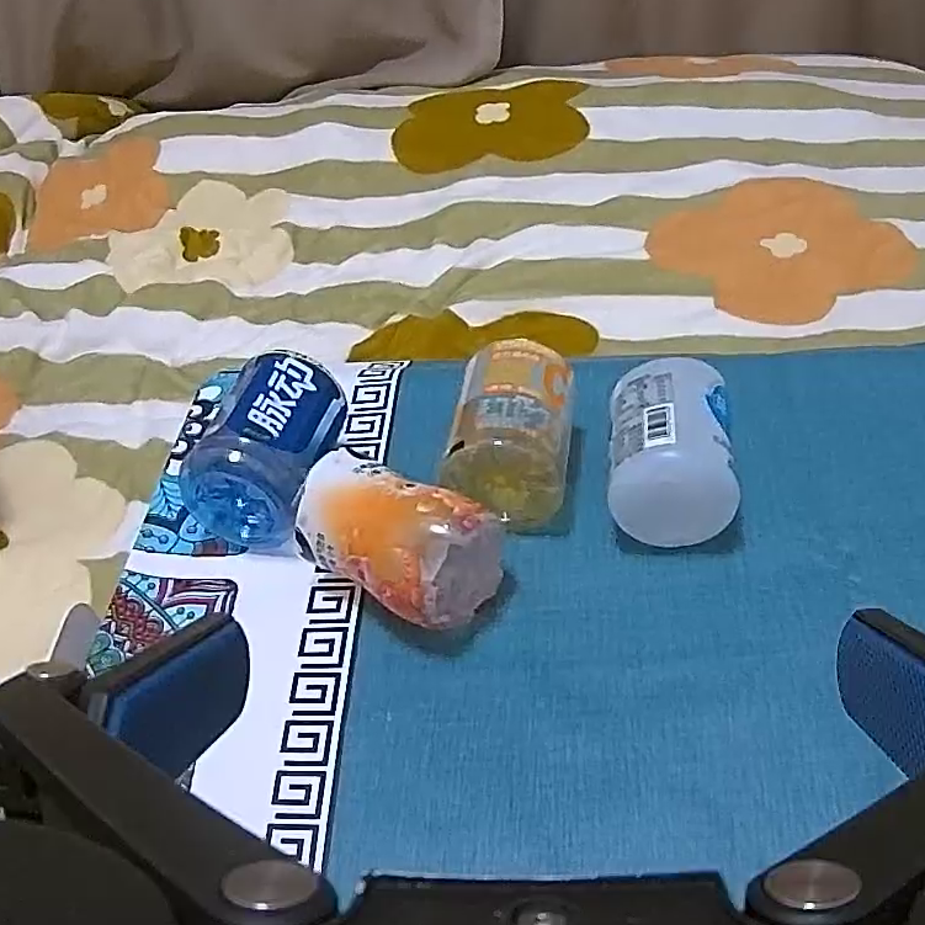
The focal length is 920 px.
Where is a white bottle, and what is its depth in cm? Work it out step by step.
Location: (673, 478)
Edges: (673, 357), (673, 547)
Size in the image = 547 - 357 = 190 px
True size ~ 8.9 cm
Distance = focal length * true size / size in the image = 920 * 8.9 / 190 = 43.1 cm
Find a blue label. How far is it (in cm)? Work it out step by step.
Location: (290, 405)
Edges: (236, 383), (341, 423)
Size in the image = sqrt((341 - 236)**2 + (423 - 383)**2) = 112 px
True size ~ 5.7 cm
Distance = focal length * true size / size in the image = 920 * 5.7 / 112 = 46.8 cm
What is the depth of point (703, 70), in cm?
130.2
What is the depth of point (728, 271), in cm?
92.5
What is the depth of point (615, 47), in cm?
148.2
